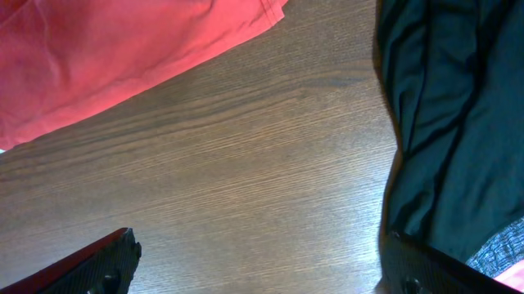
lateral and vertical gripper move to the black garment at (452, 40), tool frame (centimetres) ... 17 to the right, 6 up
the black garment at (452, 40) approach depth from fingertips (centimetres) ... 18
